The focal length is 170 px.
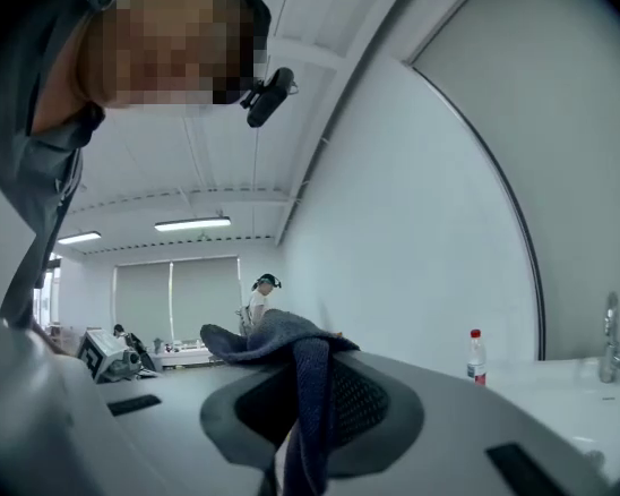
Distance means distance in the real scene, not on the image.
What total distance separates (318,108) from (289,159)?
75.0 cm

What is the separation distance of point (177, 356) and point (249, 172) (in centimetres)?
401.0

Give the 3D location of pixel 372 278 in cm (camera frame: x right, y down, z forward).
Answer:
(40.6, 19.1, 104.9)

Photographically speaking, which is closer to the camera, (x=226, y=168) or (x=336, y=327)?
(x=336, y=327)

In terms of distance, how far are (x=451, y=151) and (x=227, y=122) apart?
1.794m

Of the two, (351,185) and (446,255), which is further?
(351,185)

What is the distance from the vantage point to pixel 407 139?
0.735 metres

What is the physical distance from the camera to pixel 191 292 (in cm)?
339.7

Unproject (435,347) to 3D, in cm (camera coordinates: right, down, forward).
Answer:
(57.7, 44.9, 59.7)

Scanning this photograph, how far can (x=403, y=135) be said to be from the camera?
757mm

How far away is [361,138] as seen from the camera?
1.094 meters

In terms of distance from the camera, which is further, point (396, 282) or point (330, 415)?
point (396, 282)

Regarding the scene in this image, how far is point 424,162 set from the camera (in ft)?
2.175

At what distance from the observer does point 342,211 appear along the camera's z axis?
139.5 centimetres

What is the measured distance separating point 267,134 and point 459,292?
202.7 cm

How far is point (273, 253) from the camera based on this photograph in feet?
13.440

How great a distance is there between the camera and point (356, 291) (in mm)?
1216
